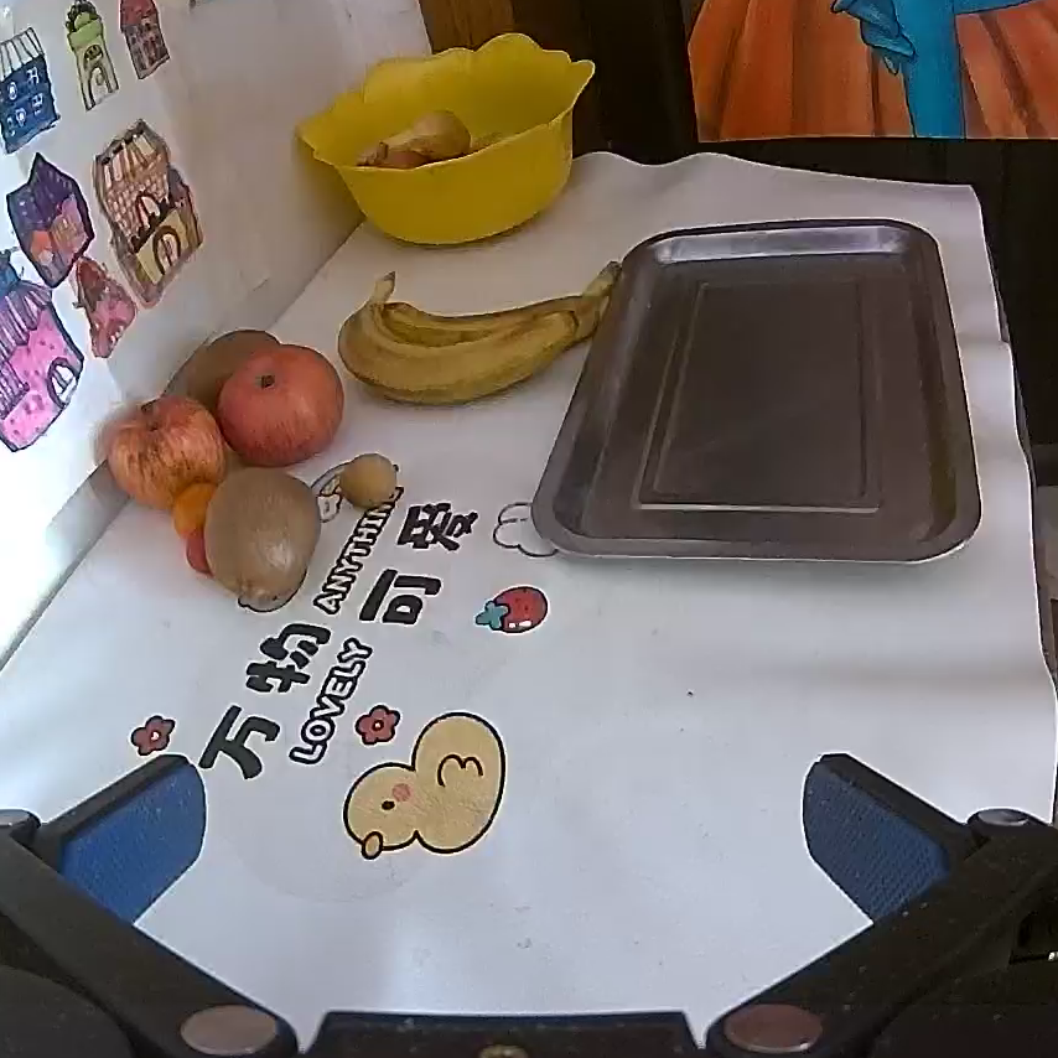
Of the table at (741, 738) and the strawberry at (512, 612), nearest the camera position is the table.
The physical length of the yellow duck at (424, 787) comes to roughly 7.1 centimeters.
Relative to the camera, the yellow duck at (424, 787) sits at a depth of 35.6 centimeters.
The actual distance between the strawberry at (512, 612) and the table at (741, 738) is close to 12.0 centimeters.
